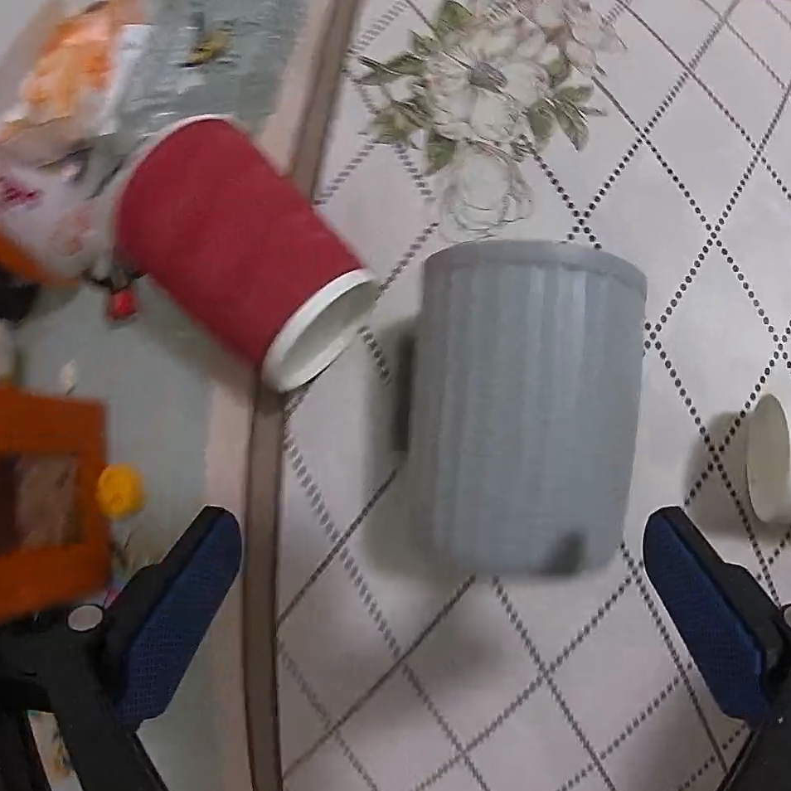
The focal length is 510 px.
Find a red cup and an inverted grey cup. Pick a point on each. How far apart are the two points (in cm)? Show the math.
Red cup: at (237, 290), depth ≈ 17.9 cm
Inverted grey cup: at (525, 406), depth ≈ 15.0 cm
Difference in the image plane ≈ 10.8 cm
Depth difference = 17.9 − 15.0 = 2.9 cm
Total distance = √(difference in the image plane² + depth difference²) = √(10.8² + 2.9²) = 11.2 cm
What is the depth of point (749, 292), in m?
0.209
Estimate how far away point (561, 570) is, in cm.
14.9
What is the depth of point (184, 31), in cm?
27.6
